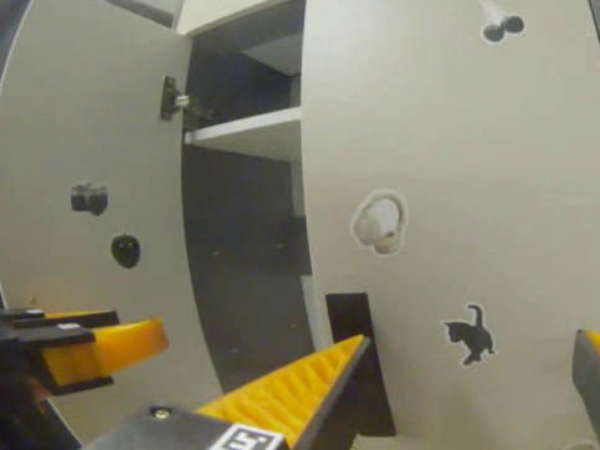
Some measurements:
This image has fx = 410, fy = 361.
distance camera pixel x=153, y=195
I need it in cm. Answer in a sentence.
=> The depth at pixel x=153, y=195 is 46.6 centimetres.
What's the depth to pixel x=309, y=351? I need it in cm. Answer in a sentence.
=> Pixel x=309, y=351 appears at a camera distance of 72.6 centimetres.
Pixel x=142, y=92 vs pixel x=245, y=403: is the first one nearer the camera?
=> No
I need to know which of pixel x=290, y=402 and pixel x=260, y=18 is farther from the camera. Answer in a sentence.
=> Of pixel x=290, y=402 and pixel x=260, y=18, the one with the larger depth is pixel x=260, y=18.
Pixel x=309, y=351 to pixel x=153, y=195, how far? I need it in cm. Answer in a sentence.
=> In the real scene, pixel x=309, y=351 and pixel x=153, y=195 are separated by 43.5 centimetres, point to point.
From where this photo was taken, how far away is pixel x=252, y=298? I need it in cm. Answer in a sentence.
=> In this image, the depth of pixel x=252, y=298 is roughly 61.7 centimetres.
